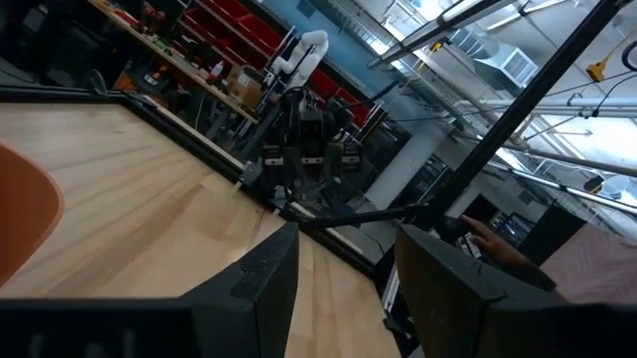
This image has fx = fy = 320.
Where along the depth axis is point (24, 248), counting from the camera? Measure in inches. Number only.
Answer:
7.1
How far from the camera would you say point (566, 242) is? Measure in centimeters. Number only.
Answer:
242.8
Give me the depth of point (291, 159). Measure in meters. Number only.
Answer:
0.573
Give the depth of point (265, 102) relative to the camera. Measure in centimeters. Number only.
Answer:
289.5
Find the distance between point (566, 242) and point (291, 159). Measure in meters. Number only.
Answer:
2.719
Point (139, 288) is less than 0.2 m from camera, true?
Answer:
No
